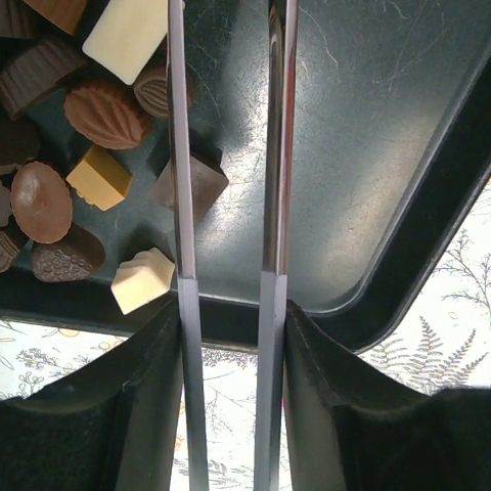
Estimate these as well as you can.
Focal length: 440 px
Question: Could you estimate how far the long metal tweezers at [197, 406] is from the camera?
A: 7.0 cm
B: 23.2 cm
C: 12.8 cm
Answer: C

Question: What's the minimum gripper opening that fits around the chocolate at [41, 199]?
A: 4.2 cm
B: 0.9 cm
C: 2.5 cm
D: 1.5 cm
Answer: C

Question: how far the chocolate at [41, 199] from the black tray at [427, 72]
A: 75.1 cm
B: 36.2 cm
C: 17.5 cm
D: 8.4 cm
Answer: C

